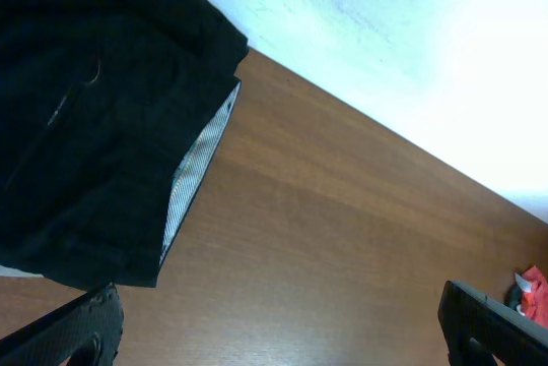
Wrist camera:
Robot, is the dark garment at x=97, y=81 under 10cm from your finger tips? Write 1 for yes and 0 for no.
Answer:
0
